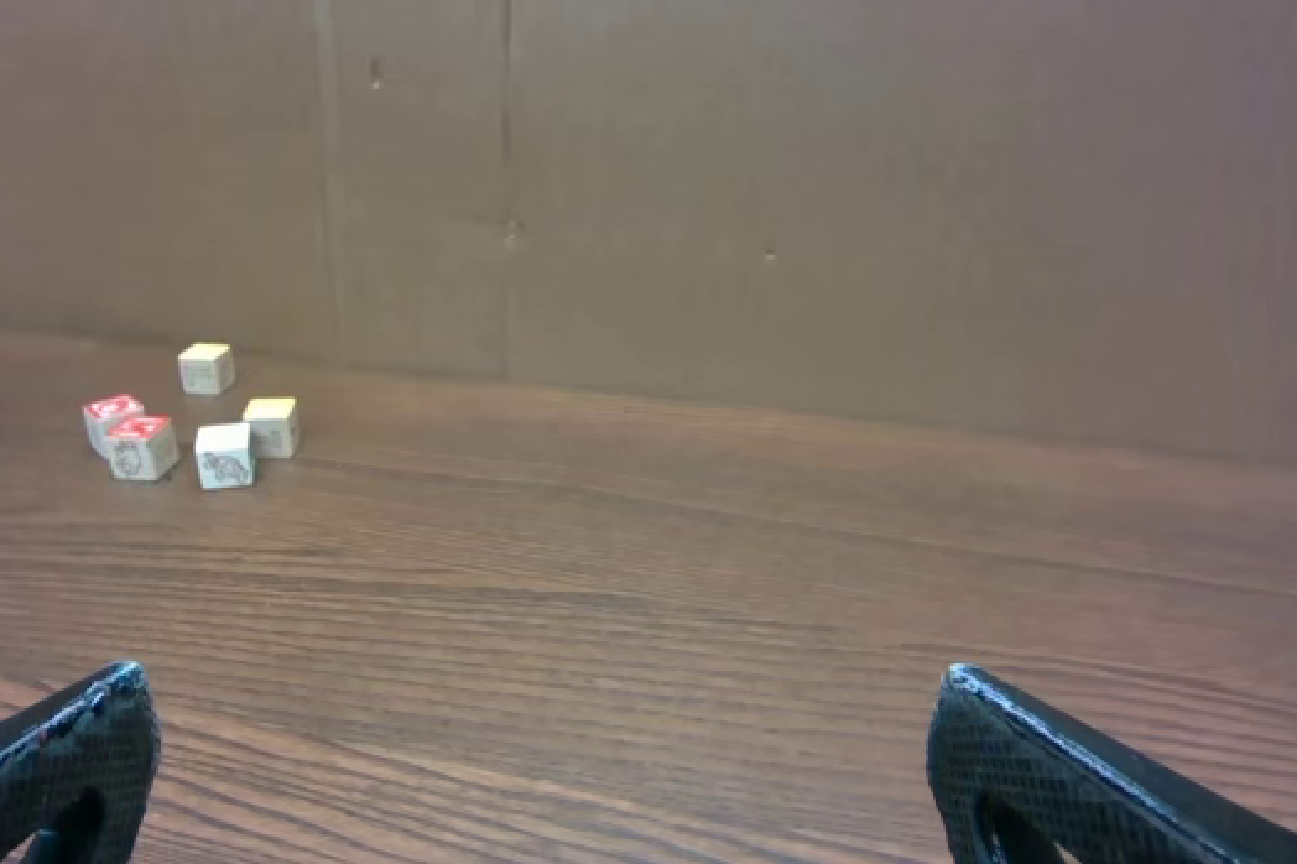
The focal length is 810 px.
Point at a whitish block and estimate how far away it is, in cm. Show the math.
Location: (144, 454)
Endpoints: (142, 417), (142, 479)
Apparent size = 479 - 417 = 62 px
Actual size ≈ 3.9 cm
Distance from the camera = focal length × actual size / apparent size = 810 × 3.9 / 62 = 51.0 cm
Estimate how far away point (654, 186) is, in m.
0.570
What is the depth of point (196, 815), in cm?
28.9
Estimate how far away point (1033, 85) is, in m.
0.493
